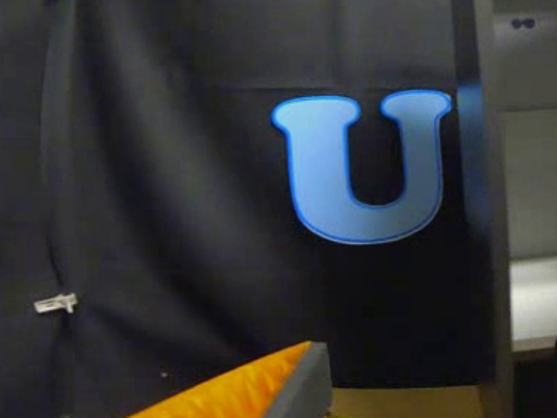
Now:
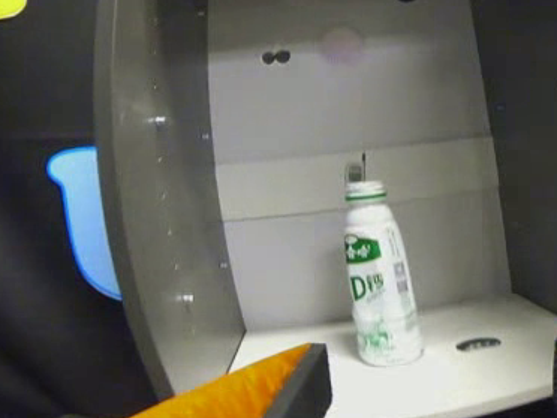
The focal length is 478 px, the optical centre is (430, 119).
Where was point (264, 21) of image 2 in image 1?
out of view
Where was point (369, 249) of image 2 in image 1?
out of view
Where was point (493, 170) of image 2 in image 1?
out of view
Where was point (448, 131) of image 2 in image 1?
out of view
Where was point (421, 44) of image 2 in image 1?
out of view
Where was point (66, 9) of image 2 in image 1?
out of view
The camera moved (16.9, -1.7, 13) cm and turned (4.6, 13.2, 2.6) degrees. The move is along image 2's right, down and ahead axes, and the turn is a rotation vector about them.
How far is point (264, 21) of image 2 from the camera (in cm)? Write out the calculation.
Same point in image 1: out of view, so can't triangulate
Estimated depth ≈ 59.3 cm
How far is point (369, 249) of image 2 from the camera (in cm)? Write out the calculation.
Same point in image 1: out of view, so can't triangulate
Estimated depth ≈ 42.1 cm
